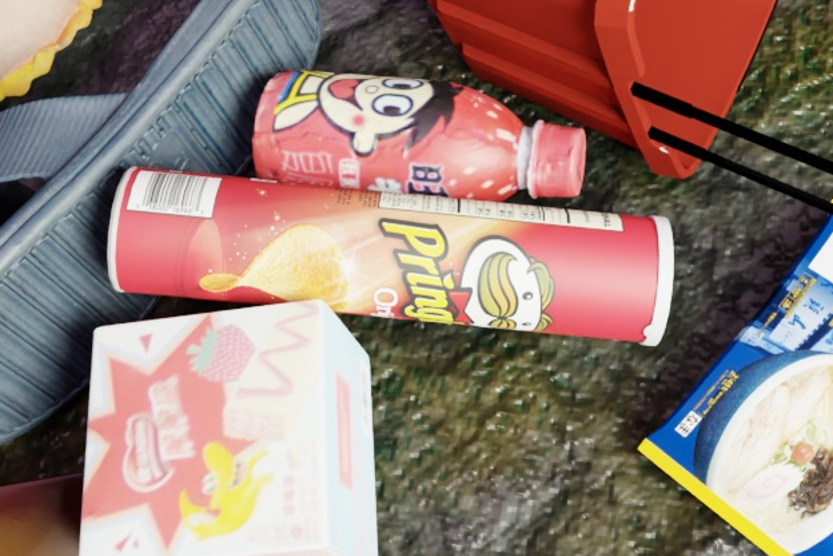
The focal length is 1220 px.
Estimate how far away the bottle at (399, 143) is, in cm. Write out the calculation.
Edges: (254, 122), (586, 151)
Real size across the line of sight ≈ 14.4 cm
Size in the image = √((586 − 254)² + (151 − 122)²) = 333 px
Distance = focal length × real size ÷ size in the image = 1220 × 14.4 ÷ 333 = 52.8 cm
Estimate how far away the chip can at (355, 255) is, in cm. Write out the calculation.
Edges: (109, 226), (672, 283)
Real size across the line of sight ≈ 22.5 cm
Size in the image = √((672 − 109)² + (283 − 226)²) = 566 px
Distance = focal length × real size ÷ size in the image = 1220 × 22.5 ÷ 566 = 48.5 cm
